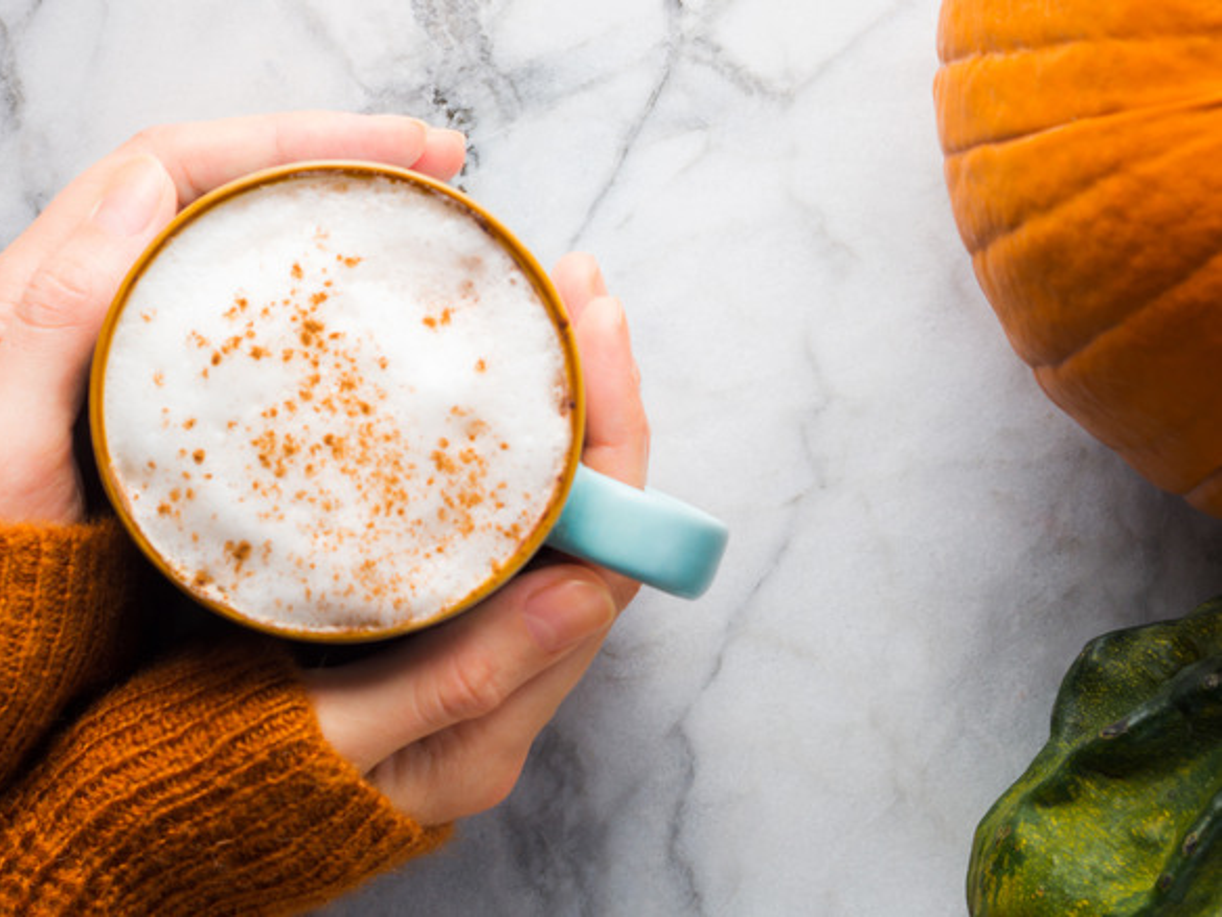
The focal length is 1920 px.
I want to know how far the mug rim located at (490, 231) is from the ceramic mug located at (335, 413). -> ~0.045 meters
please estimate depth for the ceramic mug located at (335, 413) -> ~0.362 meters
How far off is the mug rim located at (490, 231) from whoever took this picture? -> ~0.361 meters
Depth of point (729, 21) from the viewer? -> ~0.478 meters
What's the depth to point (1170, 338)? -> ~0.403 meters
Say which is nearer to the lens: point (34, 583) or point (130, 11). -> point (34, 583)
